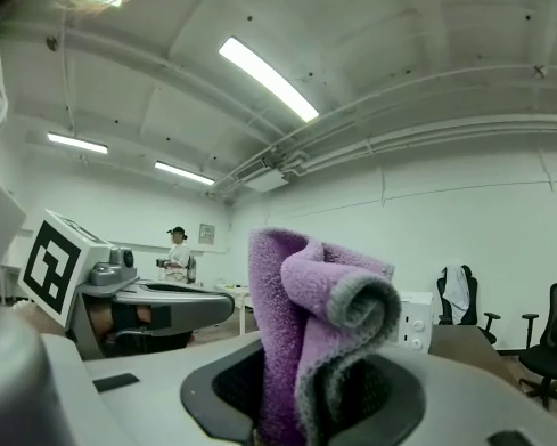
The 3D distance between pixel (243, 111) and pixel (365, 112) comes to 1.9 meters.
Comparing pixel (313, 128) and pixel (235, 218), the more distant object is pixel (235, 218).
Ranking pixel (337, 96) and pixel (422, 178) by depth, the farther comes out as pixel (337, 96).
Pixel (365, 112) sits 2.2 meters from the camera.
